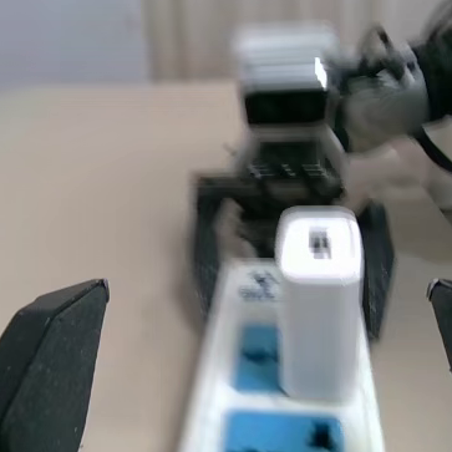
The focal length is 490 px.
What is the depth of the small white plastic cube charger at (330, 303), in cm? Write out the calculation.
Actual span ≈ 2.2 cm
Opposite edges: (277, 305), (359, 303)
Apparent span = √((359 - 277)² + (305 - 303)²) = 82 px
Depth = focal length · actual span / apparent span = 490 · 2.2 / 82 = 13.1 cm
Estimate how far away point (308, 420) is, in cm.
14.5
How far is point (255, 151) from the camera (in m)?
0.246
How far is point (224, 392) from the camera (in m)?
0.156
